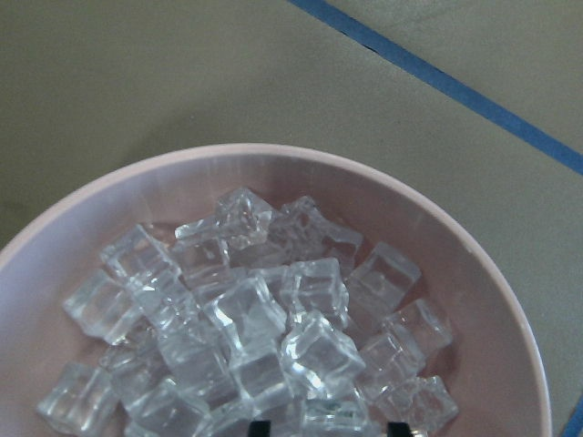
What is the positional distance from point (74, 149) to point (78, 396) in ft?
0.403

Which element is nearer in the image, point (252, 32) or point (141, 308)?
point (141, 308)

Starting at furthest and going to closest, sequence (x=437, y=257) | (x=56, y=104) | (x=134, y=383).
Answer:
(x=56, y=104)
(x=134, y=383)
(x=437, y=257)

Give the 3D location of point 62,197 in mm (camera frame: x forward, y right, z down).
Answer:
(223, -122, -11)

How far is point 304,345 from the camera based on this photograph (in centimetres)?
16.9

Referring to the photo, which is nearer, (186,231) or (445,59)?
(186,231)

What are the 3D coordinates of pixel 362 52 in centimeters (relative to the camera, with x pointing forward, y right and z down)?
(23.2, 3.8, -9.1)

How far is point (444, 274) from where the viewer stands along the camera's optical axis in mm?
162

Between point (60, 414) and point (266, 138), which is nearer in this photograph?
point (60, 414)

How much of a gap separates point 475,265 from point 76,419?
169 millimetres

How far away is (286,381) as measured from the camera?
0.167 m

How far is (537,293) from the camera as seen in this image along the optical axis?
24.3cm

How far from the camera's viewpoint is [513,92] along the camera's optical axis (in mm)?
239

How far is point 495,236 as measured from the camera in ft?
0.788

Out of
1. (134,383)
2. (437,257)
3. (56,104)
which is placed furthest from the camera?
(56,104)

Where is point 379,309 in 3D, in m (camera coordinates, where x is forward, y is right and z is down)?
(0.178, 0.037, 0.039)

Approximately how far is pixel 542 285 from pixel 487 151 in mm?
84

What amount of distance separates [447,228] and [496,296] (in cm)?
3.0

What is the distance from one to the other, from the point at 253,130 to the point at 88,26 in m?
0.102

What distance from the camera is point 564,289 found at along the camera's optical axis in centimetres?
24.4

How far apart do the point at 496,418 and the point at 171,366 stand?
0.127 m

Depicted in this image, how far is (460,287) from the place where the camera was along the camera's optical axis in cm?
15.8

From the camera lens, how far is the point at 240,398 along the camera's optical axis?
0.166m
